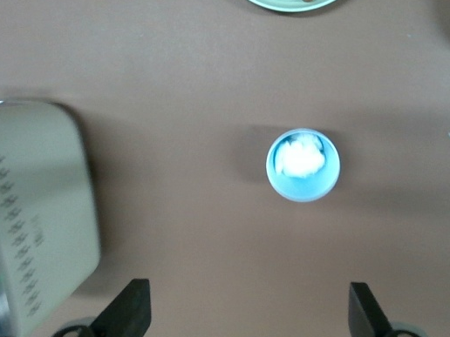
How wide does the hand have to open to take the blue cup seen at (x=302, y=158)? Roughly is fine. Probably around 0.08 meters.
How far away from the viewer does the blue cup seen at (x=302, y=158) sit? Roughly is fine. Estimated at 0.39 meters.
